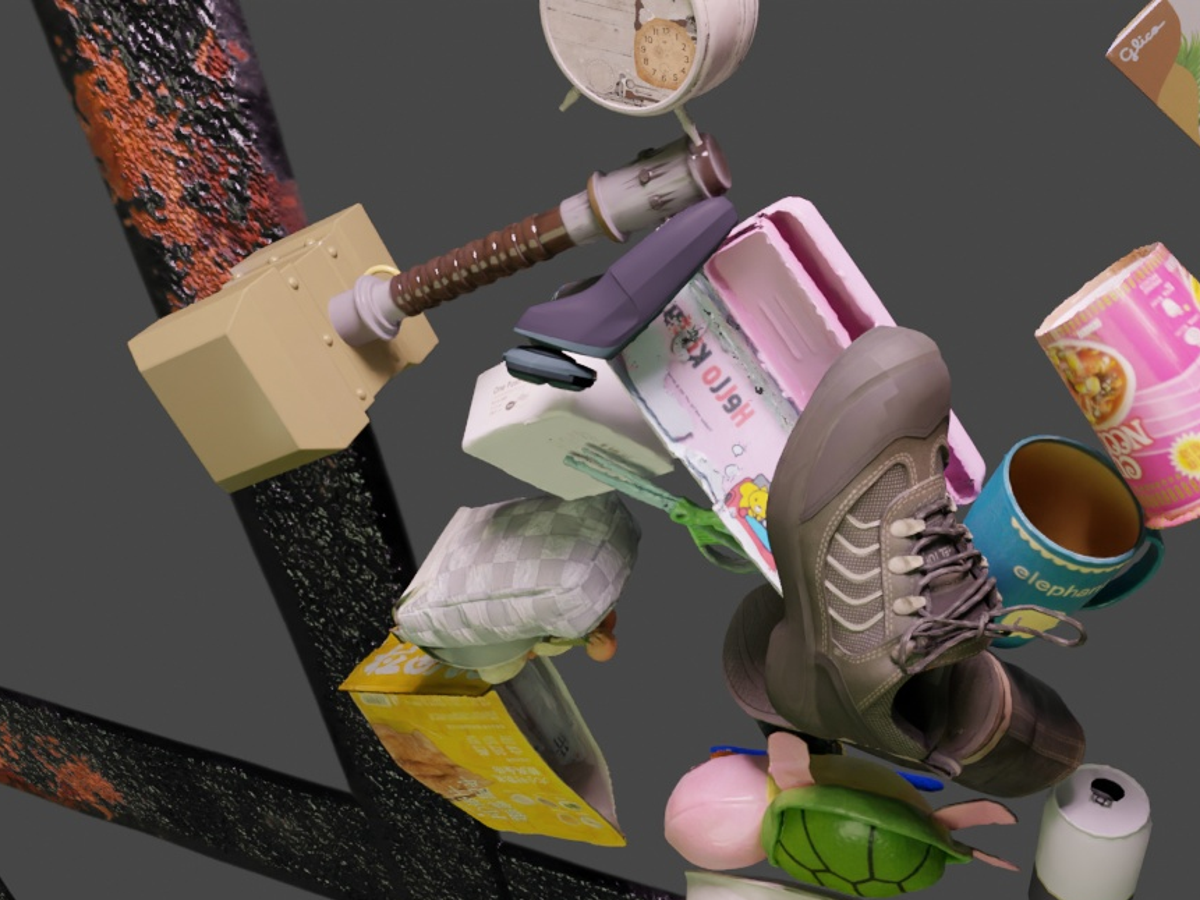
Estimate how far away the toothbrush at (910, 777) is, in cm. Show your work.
Edge pixels: (710, 747), (944, 785)
True size across the view ≈ 17.2 cm
Size in pixels = √((944 - 710)² + (785 - 747)²) = 237 px
Focal length ≈ 1280 px
Distance from the camera = focal length × true size / size in pixels = 1280 × 17.2 / 237 = 92.9 cm
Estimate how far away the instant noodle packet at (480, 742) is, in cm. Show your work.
Edge pixels: (341, 684), (624, 845)
True size across the view ≈ 26.7 cm
Size in pixels = √((624 - 341)² + (845 - 684)²) = 326 px
Distance from the camera = focal length × true size / size in pixels = 1280 × 26.7 / 326 = 104.8 cm
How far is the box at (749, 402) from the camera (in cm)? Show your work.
Edge pixels: (763, 208), (959, 505)
True size across the view ≈ 20.0 cm
Size in pixels = √((959 - 763)² + (505 - 208)²) = 356 px
Distance from the camera = focal length × true size / size in pixels = 1280 × 20.0 / 356 = 71.9 cm
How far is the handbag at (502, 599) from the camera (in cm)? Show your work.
Edge pixels: (402, 593), (621, 593)
True size across the view ≈ 15.1 cm
Size in pixels = 621 - 402 = 219 px
Distance from the camera = focal length × true size / size in pixels = 1280 × 15.1 / 219 = 88.3 cm
